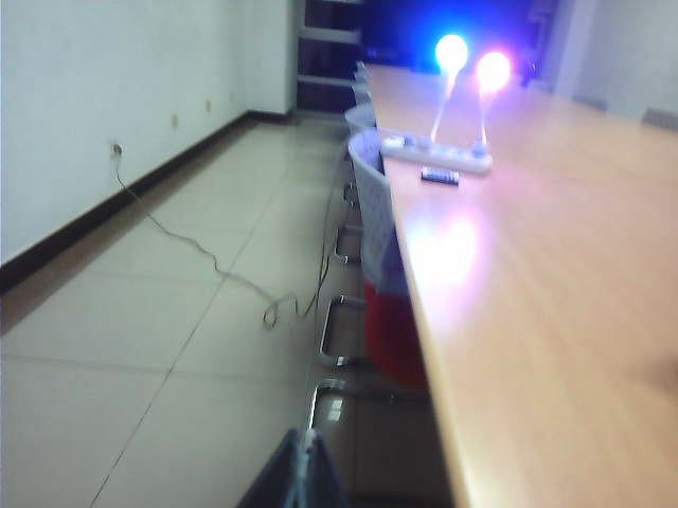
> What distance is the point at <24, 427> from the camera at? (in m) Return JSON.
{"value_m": 1.333}
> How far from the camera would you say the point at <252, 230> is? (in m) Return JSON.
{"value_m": 2.801}
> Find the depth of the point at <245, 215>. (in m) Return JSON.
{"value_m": 3.009}
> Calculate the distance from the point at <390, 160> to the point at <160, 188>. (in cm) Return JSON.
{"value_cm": 253.8}
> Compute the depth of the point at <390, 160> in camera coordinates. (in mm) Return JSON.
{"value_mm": 1218}
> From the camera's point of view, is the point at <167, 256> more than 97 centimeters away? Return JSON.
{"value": true}
